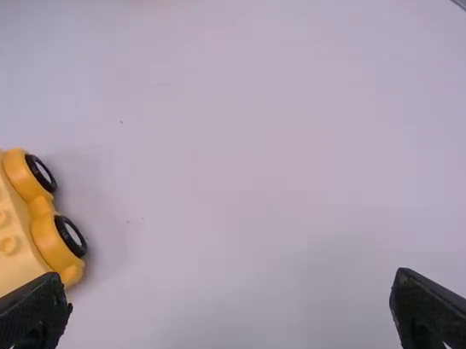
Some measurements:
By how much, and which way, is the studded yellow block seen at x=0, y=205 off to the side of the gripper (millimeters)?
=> 119 millimeters to the left, roughly.
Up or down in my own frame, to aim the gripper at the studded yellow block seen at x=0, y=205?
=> Move the gripper down.
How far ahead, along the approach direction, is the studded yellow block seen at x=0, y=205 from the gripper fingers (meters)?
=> That'd be 0.076 meters.
